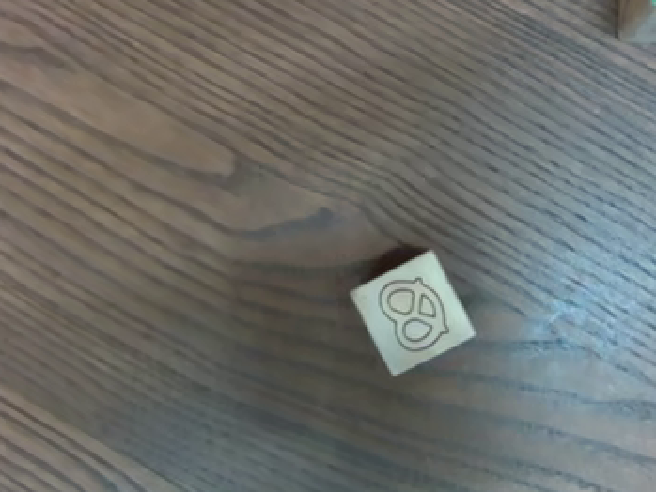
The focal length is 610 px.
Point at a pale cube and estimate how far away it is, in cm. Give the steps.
Position in the image: (414, 316)
Edge pixels: (391, 270), (435, 358)
Size in the image = √((435 − 391)² + (358 − 270)²) = 98 px
Physical size ≈ 3.0 cm
Depth = focal length × physical size / size in the image = 610 × 3.0 / 98 = 18.7 cm
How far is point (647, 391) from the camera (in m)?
0.21
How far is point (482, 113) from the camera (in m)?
0.21
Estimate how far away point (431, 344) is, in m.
0.19
